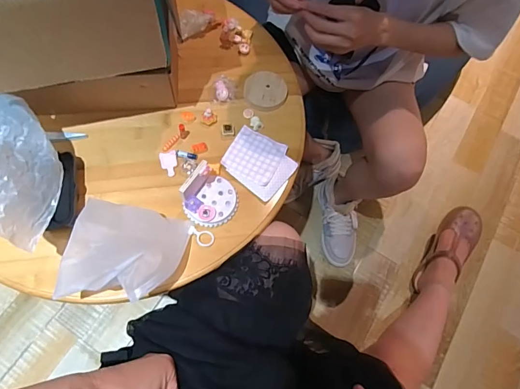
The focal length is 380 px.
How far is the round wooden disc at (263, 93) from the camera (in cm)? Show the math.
Opposite edges: (243, 90), (288, 90)
Physical span ≈ 7.2 cm
Span in the image = 288 - 243 = 45 px
Distance from the camera = focal length · physical span / span in the image = 380 · 7.2 / 45 = 60.8 cm
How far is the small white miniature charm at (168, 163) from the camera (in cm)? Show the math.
Opposite edges: (171, 150), (171, 177)
Physical span ≈ 4.0 cm
Span in the image = 177 - 150 = 27 px
Distance from the camera = focal length · physical span / span in the image = 380 · 4.0 / 27 = 56.3 cm
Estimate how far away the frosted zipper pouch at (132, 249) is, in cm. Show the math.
Opposite edges: (64, 250), (186, 249)
Physical span ≈ 15.6 cm
Span in the image = √((186 - 64)² + (250 - 249)²) = 122 px
Distance from the camera = focal length · physical span / span in the image = 380 · 15.6 / 122 = 48.6 cm
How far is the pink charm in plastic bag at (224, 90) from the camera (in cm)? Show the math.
Opposite edges: (222, 75), (222, 102)
Physical span ≈ 4.4 cm
Span in the image = 102 - 75 = 27 px
Distance from the camera = focal length · physical span / span in the image = 380 · 4.4 / 27 = 61.9 cm
